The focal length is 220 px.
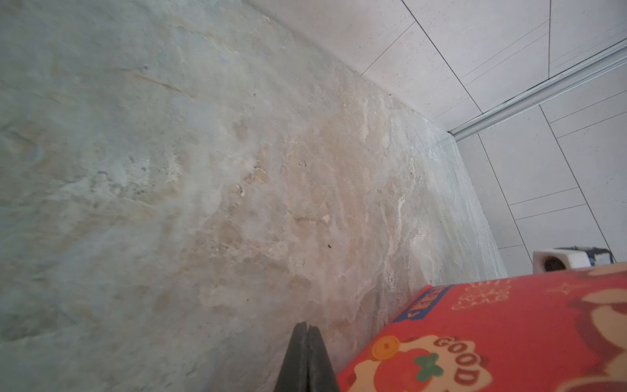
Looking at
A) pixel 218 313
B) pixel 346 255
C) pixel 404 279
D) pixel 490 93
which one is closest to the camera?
pixel 218 313

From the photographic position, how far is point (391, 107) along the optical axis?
312 mm

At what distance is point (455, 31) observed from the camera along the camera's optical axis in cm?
30.6

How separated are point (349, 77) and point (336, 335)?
0.792ft

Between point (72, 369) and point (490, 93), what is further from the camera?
point (490, 93)

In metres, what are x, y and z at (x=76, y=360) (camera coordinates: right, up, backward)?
(-0.069, -0.043, -0.065)

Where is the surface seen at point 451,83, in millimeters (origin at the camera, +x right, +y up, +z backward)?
(274, 214, -408)

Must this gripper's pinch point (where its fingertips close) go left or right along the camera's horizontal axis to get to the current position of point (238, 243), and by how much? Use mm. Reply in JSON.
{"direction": "left", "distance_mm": 33}

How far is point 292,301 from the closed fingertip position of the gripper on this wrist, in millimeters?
23

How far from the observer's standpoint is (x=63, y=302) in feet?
0.219

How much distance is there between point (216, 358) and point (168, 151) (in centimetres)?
8.5

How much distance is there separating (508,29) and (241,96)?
43.5 cm

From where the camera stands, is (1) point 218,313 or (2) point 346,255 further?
(2) point 346,255

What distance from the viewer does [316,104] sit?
0.187 m

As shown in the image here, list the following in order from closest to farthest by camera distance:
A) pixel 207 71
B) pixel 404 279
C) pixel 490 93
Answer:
pixel 207 71 → pixel 404 279 → pixel 490 93

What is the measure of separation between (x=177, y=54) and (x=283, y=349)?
0.150 m

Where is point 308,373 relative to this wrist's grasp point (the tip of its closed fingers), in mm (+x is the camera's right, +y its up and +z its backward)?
(1, 3, 29)

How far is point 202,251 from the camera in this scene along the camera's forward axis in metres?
0.096

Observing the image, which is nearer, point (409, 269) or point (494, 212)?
point (409, 269)

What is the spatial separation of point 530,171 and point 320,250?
684 mm

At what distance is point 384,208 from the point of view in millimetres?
217

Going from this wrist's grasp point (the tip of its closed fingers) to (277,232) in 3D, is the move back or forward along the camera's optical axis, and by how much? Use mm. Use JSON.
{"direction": "forward", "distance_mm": 28}

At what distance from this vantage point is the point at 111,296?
0.074 meters

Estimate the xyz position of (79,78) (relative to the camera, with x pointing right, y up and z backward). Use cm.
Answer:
(-8.7, 4.6, -8.4)

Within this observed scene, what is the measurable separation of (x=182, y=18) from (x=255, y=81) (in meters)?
0.047

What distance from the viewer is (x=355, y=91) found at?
9.78 inches

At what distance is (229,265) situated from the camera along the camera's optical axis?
10.1cm
